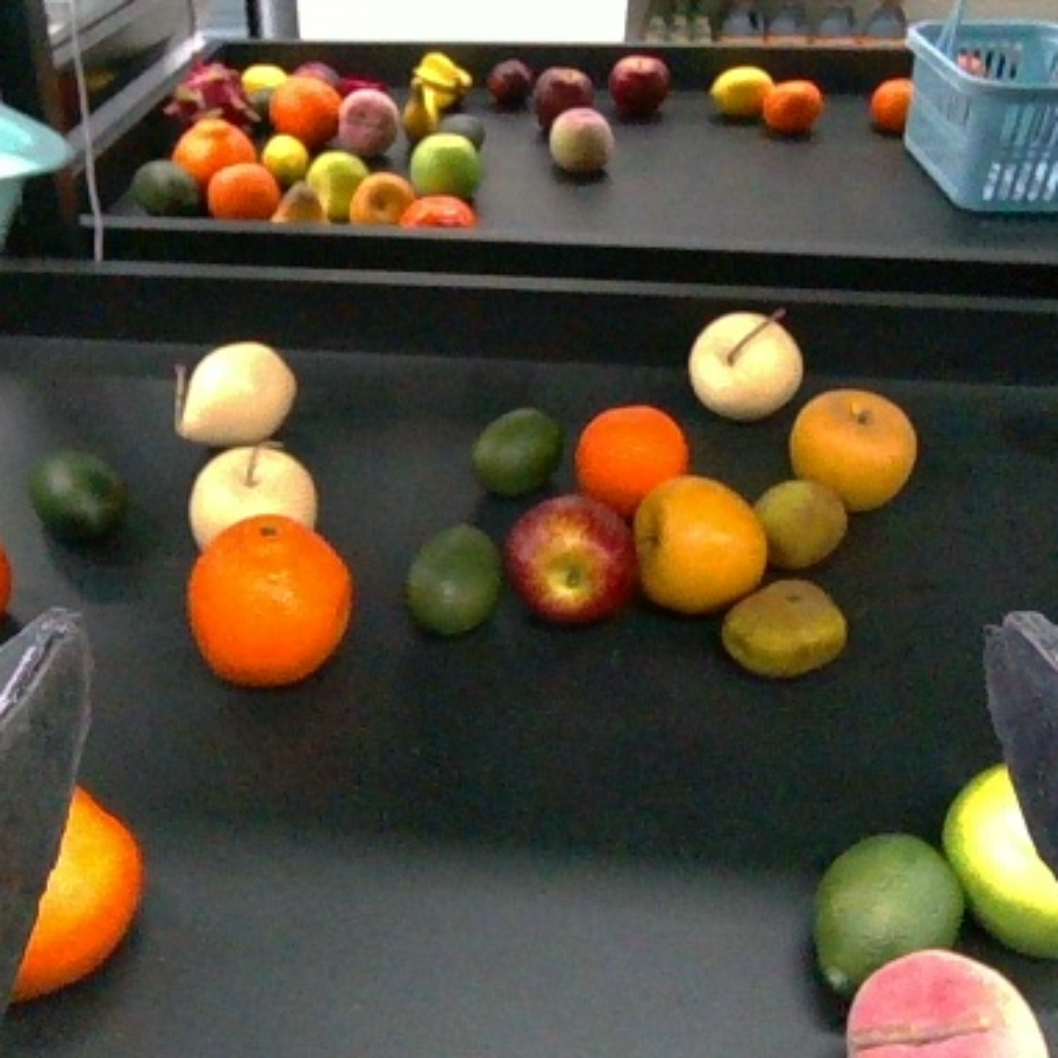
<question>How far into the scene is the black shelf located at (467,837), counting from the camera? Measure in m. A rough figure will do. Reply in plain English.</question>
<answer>The black shelf located at (467,837) lies at roughly 0.56 metres from the camera.</answer>
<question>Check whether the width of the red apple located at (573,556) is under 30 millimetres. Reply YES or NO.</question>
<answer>NO</answer>
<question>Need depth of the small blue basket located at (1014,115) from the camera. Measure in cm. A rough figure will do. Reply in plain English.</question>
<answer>The camera is separated from the small blue basket located at (1014,115) by 122 centimetres.</answer>
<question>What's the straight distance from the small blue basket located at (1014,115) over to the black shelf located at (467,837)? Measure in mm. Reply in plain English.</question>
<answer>The segment joining the small blue basket located at (1014,115) and the black shelf located at (467,837) has a length of 1062 millimetres.</answer>
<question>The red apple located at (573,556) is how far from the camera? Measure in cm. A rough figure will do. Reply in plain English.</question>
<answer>The estimated depth of the red apple located at (573,556) from the camera is 66 centimetres.</answer>
